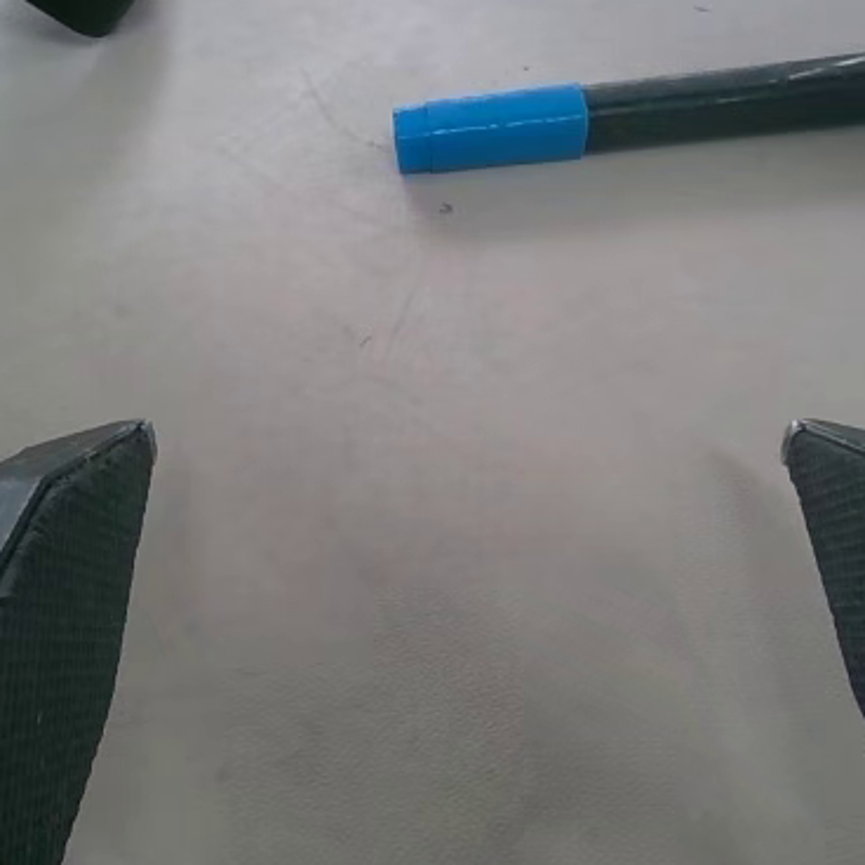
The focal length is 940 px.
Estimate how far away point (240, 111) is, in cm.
17.4
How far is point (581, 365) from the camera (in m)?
0.134
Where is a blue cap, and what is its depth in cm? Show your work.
Pixel: (490, 130)
Endpoints: (396, 140), (588, 120)
Size in the image = √((588 - 396)² + (140 - 120)²) = 193 px
Physical size ≈ 3.2 cm
Distance = focal length · physical size / size in the image = 940 · 3.2 / 193 = 15.6 cm
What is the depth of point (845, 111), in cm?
15.8
